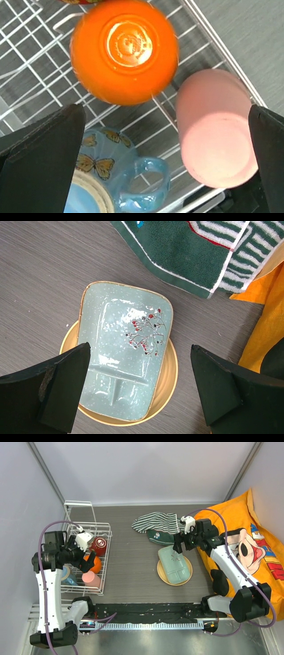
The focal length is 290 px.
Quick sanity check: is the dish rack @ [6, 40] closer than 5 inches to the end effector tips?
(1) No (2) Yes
1
